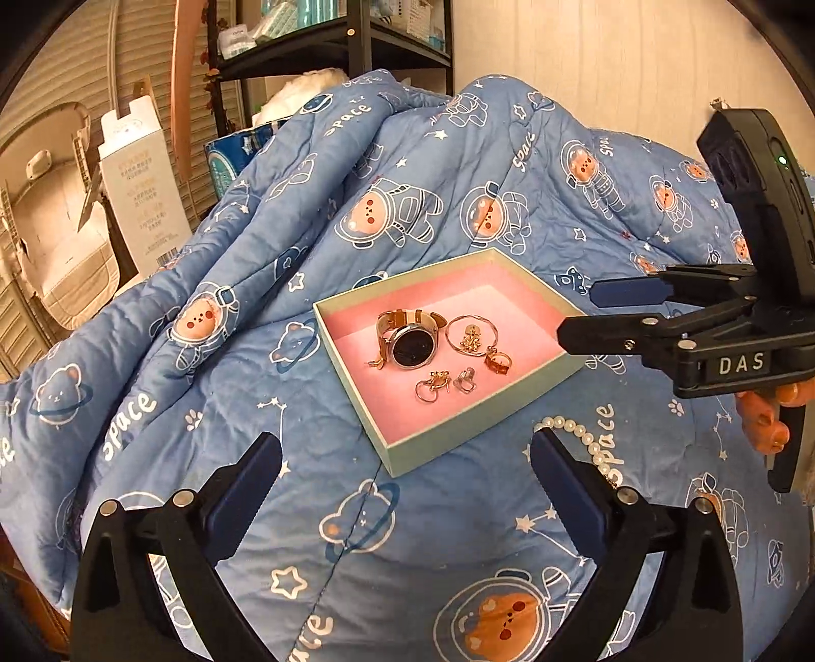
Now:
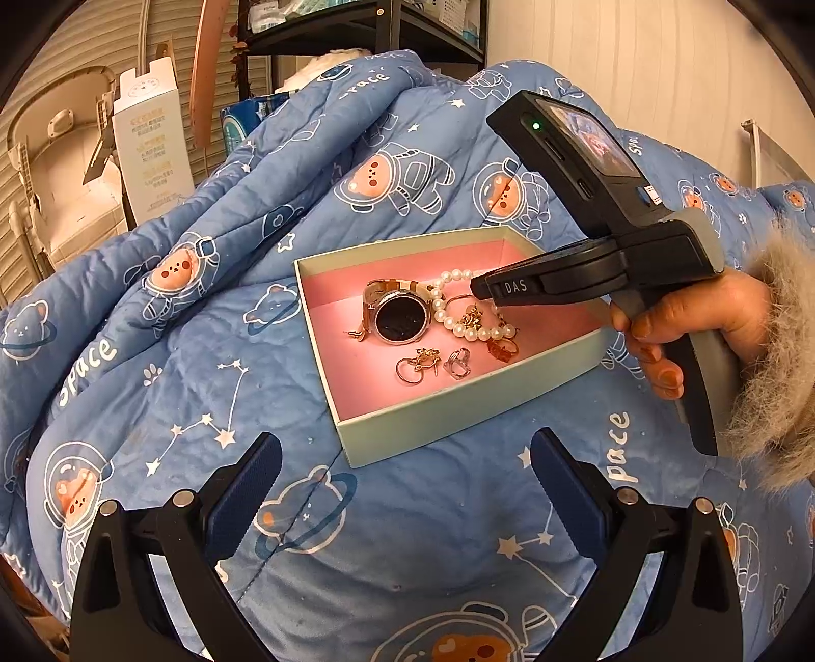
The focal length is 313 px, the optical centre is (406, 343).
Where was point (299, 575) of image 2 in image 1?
[366, 570]
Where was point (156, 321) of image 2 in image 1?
[188, 370]
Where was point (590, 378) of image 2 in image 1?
[577, 378]
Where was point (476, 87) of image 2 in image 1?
[455, 115]
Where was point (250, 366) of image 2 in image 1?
[288, 403]
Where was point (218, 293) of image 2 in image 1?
[238, 334]
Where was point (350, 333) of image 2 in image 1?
[370, 363]
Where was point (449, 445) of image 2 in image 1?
[467, 450]
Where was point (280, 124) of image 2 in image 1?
[270, 161]
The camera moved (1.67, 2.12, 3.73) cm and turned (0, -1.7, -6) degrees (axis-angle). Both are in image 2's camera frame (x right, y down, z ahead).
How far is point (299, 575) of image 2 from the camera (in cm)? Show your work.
Same point in image 1: (366, 570)
Lens distortion: too large to triangulate
Depth by eye ≈ 10.8 cm
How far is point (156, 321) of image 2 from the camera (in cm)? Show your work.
Same point in image 1: (188, 370)
Lens distortion: too large to triangulate
Depth by eye ≈ 19.1 cm
